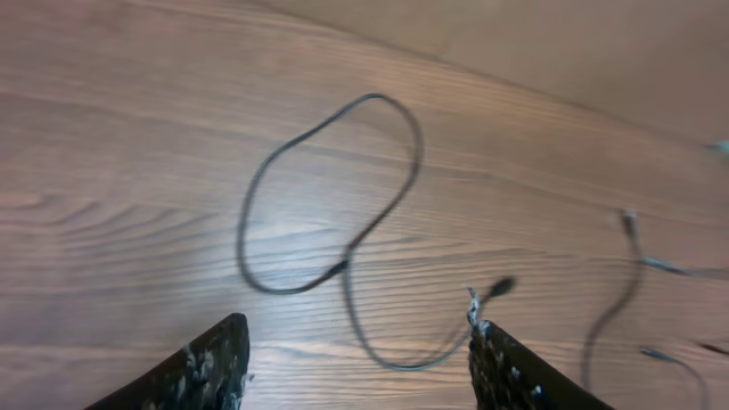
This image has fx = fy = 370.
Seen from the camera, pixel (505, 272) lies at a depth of 0.492 m.
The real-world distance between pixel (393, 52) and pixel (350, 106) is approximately 0.111 m.
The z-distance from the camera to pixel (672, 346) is 0.591 m.
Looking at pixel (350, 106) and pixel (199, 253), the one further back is pixel (350, 106).
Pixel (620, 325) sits 0.555 m from the camera.
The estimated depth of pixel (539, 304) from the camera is 0.503 m.
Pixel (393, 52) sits 0.498 m from the camera.
